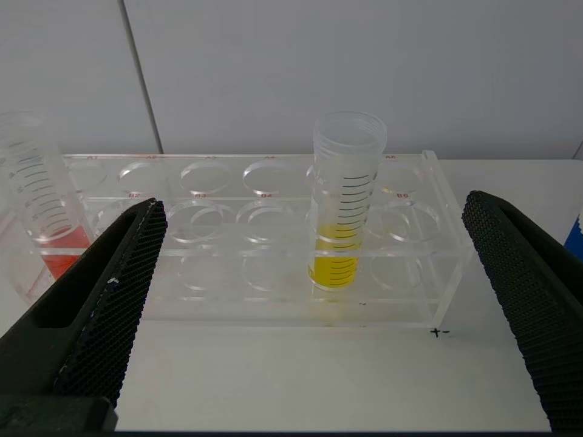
I want to know how far pixel (364, 419) is from pixel (204, 48). (Unit: inches) Tell me briefly. Answer: roughly 11.0in
Estimate the camera's range to pixel (459, 394). (Unit: inches) Tell me briefly. Answer: 8.1in, roughly.
So how far away from us is pixel (204, 48) in this picture? (Unit: inches) Tell me briefly. Answer: 12.1in.
Which one is more distant from the lens: pixel (379, 111) or pixel (56, 246)? Answer in a sentence. Answer: I'd go with pixel (379, 111).
